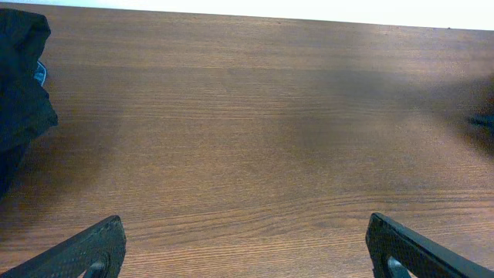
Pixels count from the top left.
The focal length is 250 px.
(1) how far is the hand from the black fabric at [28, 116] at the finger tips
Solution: About 0.285 m
